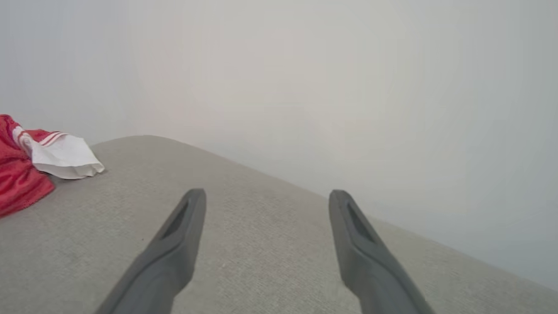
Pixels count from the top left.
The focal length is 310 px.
Which lies at the greater depth: the spot at (320, 224) or the spot at (121, 50)?
a) the spot at (121, 50) b) the spot at (320, 224)
a
I'd like the distance from the camera to the spot at (414, 172).
a) 20 in b) 5 in c) 39 in d) 10 in
a
what depth is the spot at (152, 224) at
a) 8 in b) 14 in
b
